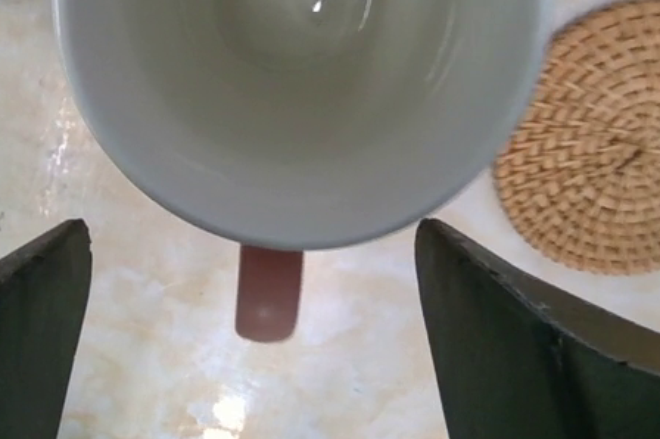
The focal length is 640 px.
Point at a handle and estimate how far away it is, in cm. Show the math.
Pixel: (271, 270)
Opposite edges: (238, 292), (299, 298)
Span in the image = sqrt((299 - 238)**2 + (298 - 292)**2) = 61 px
Actual span ~ 1.3 cm
Depth = focal length * actual span / span in the image = 640 * 1.3 / 61 = 13.6 cm
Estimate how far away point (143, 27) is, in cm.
11.9
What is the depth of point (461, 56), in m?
0.11
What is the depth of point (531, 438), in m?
0.09
